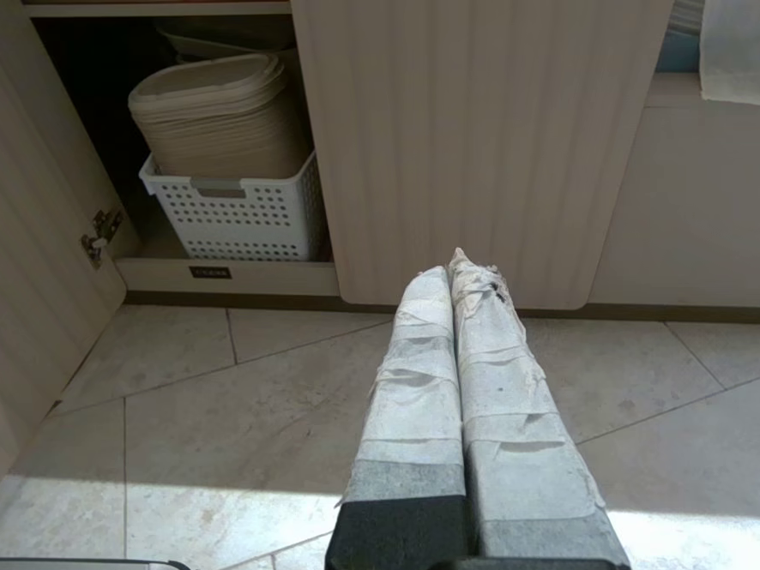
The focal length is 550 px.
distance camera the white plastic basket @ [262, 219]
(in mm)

874 millimeters

